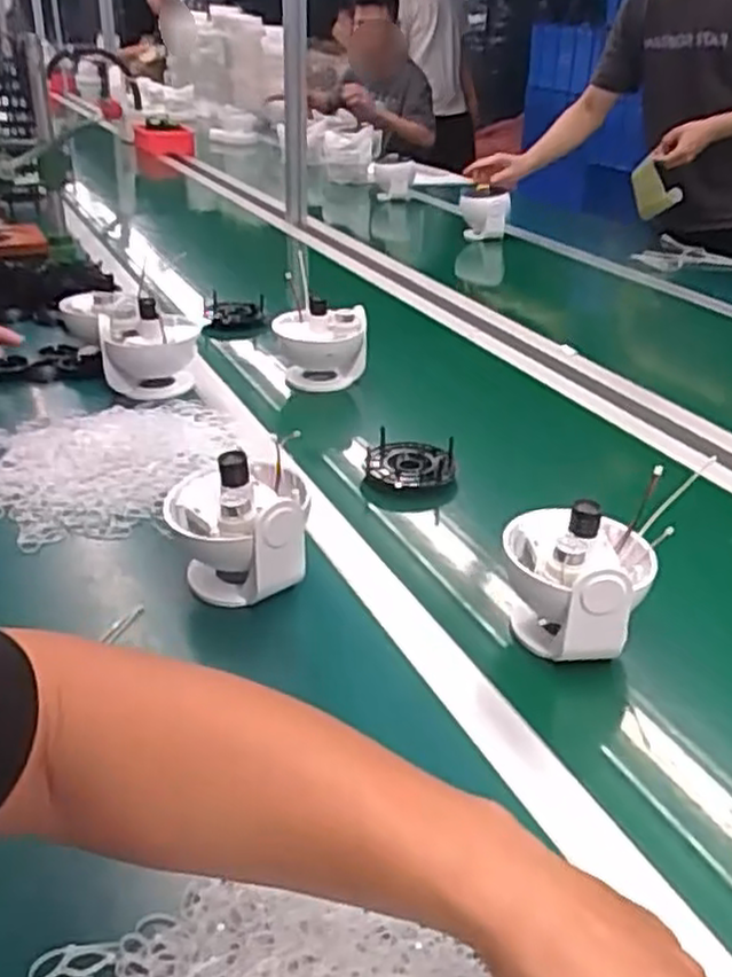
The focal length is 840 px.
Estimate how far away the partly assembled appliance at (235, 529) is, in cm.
70.2
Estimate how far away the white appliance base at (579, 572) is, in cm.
66.7
